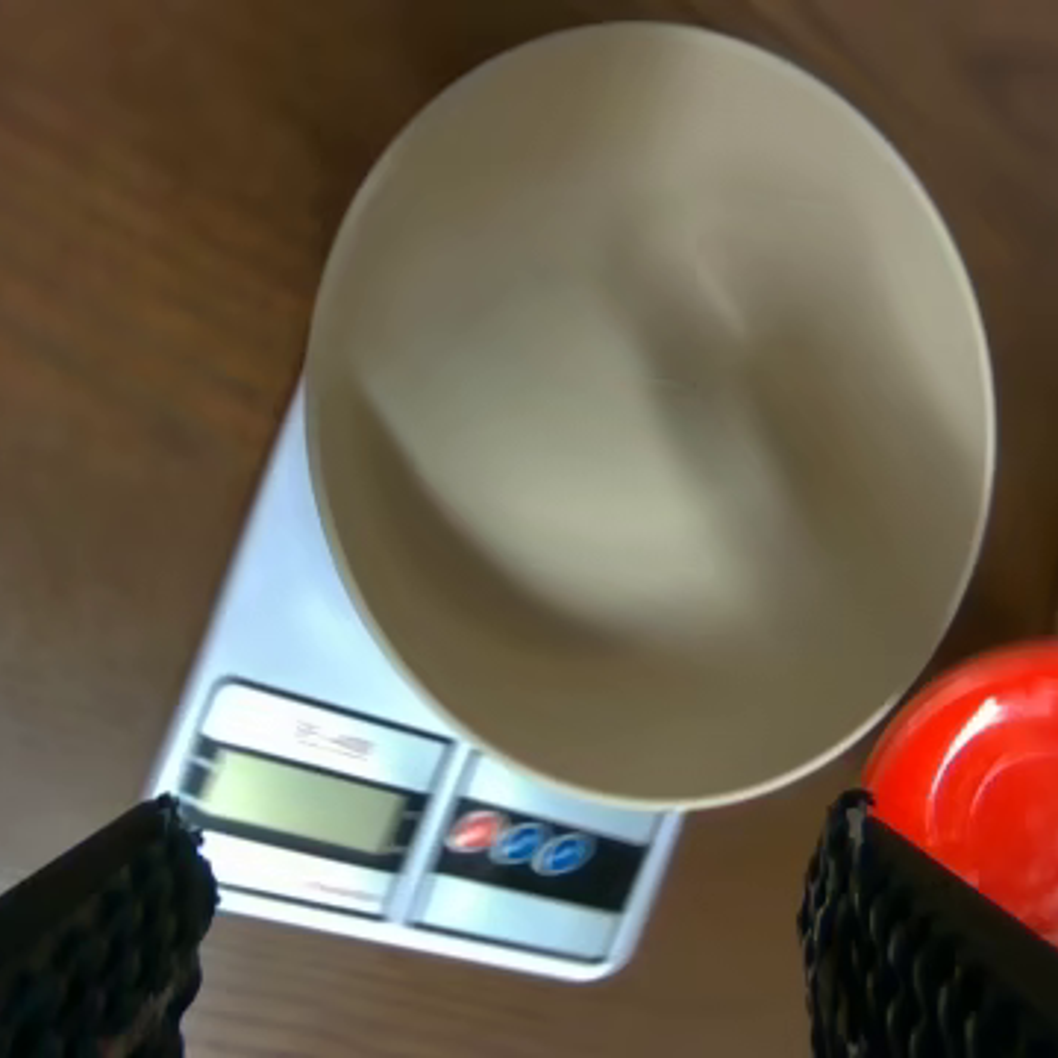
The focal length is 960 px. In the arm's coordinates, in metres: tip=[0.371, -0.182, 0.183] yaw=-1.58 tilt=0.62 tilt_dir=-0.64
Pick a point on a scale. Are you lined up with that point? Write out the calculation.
Scale: pixel (386, 839)
Where the gripper would land if lowered vertically: (262, 674)
Offset right in the picture ≈ 0.035 m
Offset up in the picture ≈ -0.048 m
Picture right, in the arm's axes = (cos(yaw), sin(yaw)) = (cos(-1.58), sin(-1.58)) = (-0.009, -1.000)
Picture up, in the arm's axes = (-sin(yaw), cos(yaw)) = (1.000, -0.009)
Move = offset right * picture right + offset up * picture up = 0.035 * (-0.009, -1.000) + (-0.048) * (1.000, -0.009) = (-0.048, -0.035) m
Goal = tip + move = (0.371, -0.182) + (-0.048, -0.035) = (0.323, -0.217) m
Distance to move = sqrt((-0.048)^2 + (-0.035)^2) = 0.059 m
Lined up (within 0.02 m)? 0.059 >= 0.02, so no
